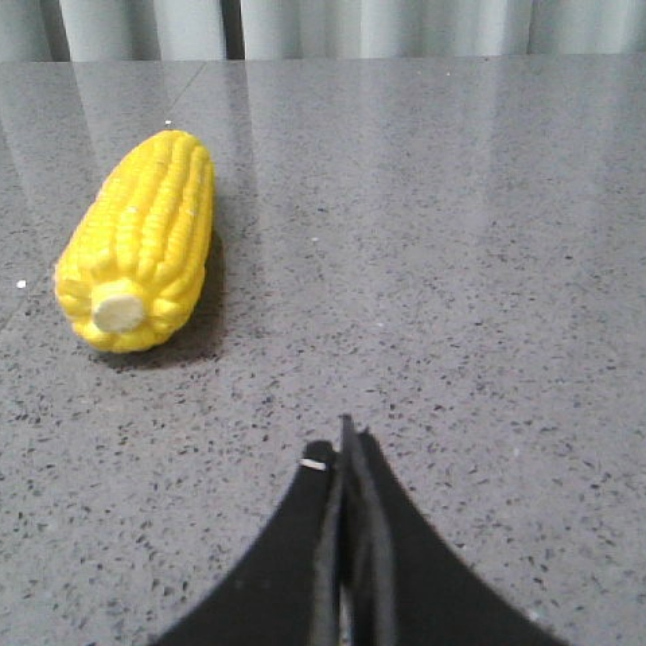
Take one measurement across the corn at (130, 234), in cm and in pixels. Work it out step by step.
Actual size ≈ 4.9 cm
Endpoints: (88, 210), (204, 276)
Size in the image = √((204 − 88)² + (276 − 210)²) = 133 px
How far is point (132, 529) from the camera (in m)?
0.179
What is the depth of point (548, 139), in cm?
44.1
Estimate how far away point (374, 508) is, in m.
0.088
